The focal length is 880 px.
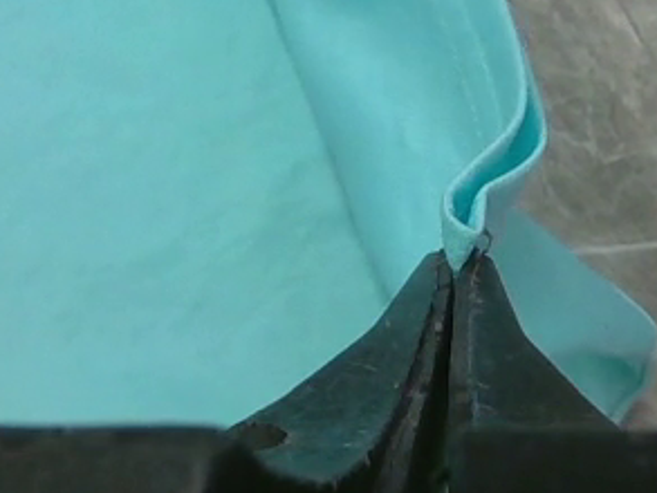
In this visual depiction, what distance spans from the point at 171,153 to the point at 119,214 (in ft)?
0.085

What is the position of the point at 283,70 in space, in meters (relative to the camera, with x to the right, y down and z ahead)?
(-0.015, -0.061, 0.307)

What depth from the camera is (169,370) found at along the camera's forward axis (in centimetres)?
30.5

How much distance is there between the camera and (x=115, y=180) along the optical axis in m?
0.310

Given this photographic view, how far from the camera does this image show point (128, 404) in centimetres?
30.6

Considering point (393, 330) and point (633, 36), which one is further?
point (633, 36)

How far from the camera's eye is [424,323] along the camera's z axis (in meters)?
0.111

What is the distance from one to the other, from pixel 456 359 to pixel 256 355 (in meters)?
0.207

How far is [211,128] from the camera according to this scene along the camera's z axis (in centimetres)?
30.8

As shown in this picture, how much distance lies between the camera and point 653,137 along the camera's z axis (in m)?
0.295

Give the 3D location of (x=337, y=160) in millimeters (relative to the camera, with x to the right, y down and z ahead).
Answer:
(3, -28, 291)

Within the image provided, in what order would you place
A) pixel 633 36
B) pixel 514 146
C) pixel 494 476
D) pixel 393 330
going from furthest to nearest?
pixel 633 36 > pixel 514 146 > pixel 393 330 > pixel 494 476

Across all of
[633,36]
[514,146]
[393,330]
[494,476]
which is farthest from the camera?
[633,36]

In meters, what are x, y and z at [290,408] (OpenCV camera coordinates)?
(-0.003, 0.016, 0.089)

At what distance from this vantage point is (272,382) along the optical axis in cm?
30.2

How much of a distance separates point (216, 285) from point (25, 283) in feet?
0.201

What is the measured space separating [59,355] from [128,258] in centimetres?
3.7

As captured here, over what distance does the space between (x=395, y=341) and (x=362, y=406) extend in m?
0.019

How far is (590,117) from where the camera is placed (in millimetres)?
297

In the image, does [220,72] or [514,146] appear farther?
[220,72]

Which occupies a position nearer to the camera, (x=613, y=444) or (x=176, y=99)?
(x=613, y=444)

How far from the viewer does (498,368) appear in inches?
3.72

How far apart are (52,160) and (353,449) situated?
26.1 cm
